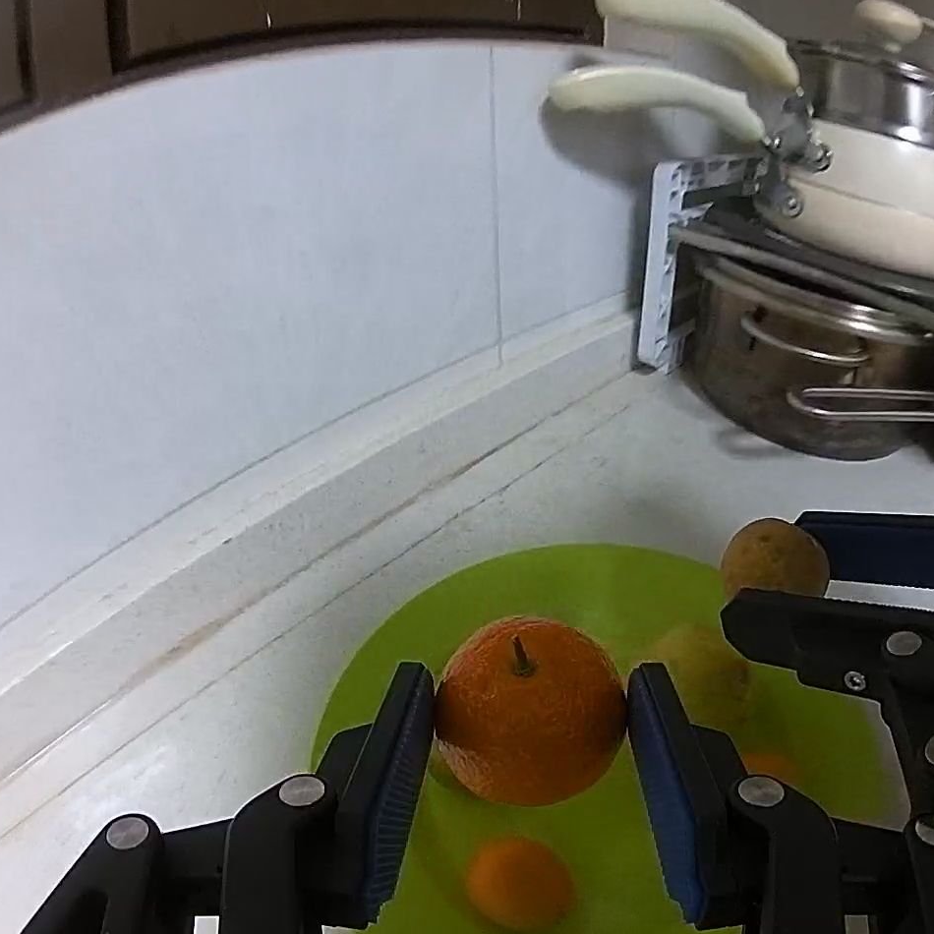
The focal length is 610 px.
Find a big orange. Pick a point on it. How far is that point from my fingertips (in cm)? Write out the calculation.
Where the fingertips would meet: at (529, 682), depth ≈ 13.1 cm
Big orange: at (528, 715), depth ≈ 10.7 cm
Forward = object depth − fingertip depth = 10.7 − 13.1 = -2.4 cm
Right of the fingertips ≈ 0.0 cm
Down from the fingertips ≈ 0.0 cm
Straight-line distance = √(forward² + right² + down²) = √((-2.4)² + 0.0² + 0.0²) = 2.4 cm
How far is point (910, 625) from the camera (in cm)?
9.7
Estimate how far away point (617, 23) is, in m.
0.344
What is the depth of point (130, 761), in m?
0.213
